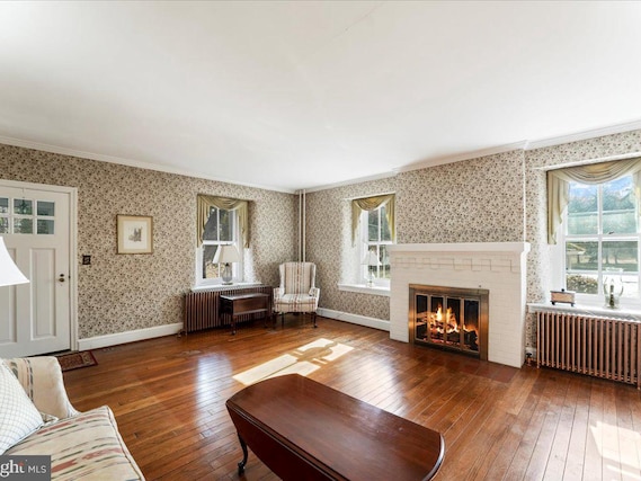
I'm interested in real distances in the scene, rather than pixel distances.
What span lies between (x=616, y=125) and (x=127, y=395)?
17.0 feet

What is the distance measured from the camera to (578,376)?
306 cm

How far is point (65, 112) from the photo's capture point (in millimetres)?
2842

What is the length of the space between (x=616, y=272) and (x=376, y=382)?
2826mm

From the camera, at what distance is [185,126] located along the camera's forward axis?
312 centimetres

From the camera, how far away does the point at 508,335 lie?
343 cm

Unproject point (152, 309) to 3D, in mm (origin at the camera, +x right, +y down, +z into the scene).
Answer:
(-2396, 986, 4598)

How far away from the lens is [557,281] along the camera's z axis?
3.57 metres

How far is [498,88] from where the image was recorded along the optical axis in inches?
89.7

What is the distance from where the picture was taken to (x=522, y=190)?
11.3ft

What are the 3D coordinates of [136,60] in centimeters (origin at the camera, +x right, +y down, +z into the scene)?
(-115, -114, 203)

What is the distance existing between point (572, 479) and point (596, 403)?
1.19m

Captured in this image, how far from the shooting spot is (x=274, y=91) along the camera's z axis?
94.2 inches

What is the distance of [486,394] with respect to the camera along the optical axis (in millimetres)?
2727

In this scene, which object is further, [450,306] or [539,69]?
[450,306]

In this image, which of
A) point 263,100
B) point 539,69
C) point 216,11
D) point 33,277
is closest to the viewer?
point 216,11

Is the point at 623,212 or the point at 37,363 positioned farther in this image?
the point at 623,212

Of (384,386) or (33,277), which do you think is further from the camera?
(33,277)

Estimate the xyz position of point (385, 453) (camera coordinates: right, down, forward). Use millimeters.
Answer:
(301, 969, 1411)

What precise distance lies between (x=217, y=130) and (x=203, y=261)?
2.72 m

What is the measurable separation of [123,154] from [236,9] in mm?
3307

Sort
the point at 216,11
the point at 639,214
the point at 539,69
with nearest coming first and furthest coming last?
the point at 216,11 → the point at 539,69 → the point at 639,214

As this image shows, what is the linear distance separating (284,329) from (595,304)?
405 cm
